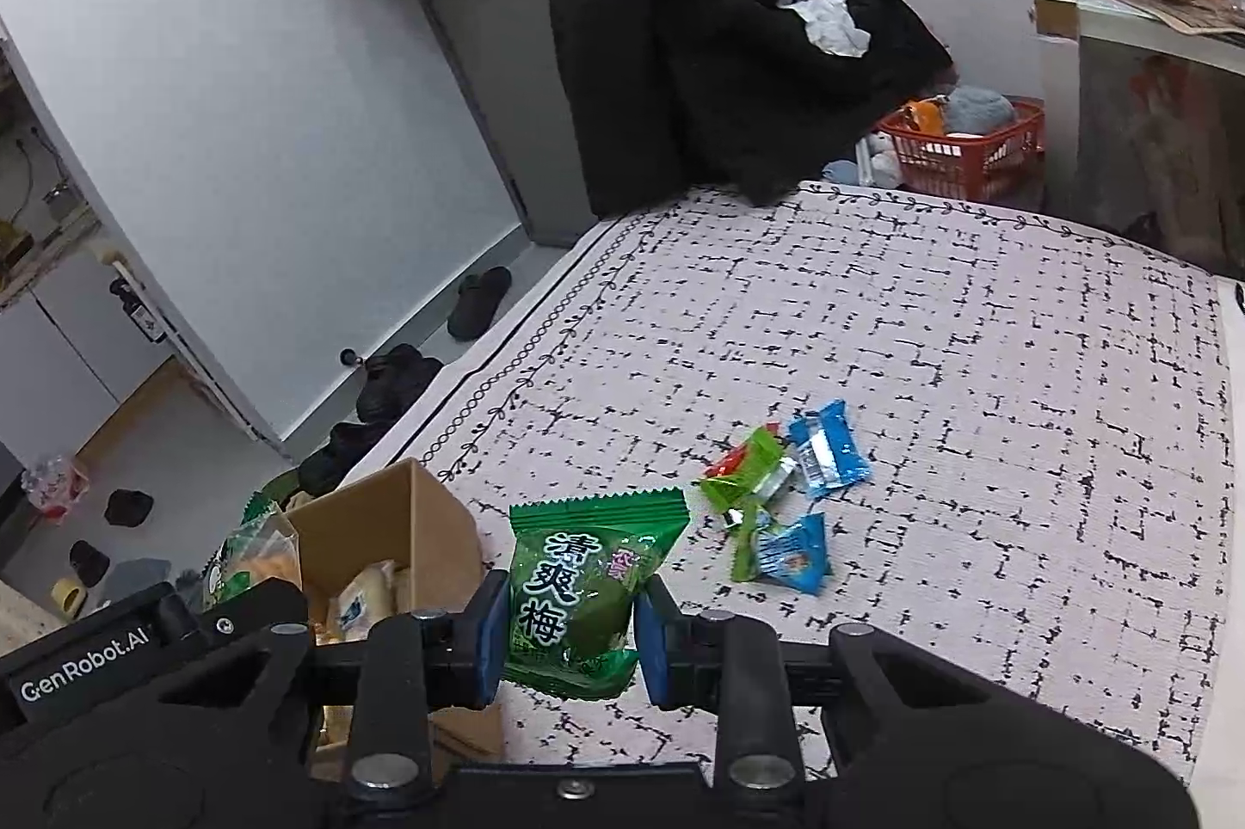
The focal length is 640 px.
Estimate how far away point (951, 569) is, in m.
0.311
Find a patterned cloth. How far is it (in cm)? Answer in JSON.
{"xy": [943, 313], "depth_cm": 44.7}
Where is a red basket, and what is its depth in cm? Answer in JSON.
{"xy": [962, 152], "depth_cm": 50.2}
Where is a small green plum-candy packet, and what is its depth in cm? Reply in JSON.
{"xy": [587, 579], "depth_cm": 13.0}
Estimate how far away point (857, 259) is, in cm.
52.5
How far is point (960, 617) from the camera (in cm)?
29.0
